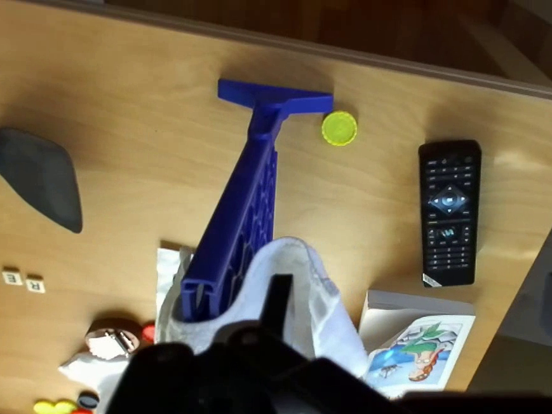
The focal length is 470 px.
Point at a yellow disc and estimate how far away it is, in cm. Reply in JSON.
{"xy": [339, 128], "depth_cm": 42.6}
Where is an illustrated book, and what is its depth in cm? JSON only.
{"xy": [420, 355], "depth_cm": 55.5}
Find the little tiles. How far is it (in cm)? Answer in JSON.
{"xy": [33, 285], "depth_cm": 56.0}
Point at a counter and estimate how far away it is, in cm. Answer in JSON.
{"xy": [134, 191], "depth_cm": 47.9}
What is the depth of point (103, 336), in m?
0.581
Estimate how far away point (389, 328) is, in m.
0.544
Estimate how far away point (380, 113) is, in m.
0.421
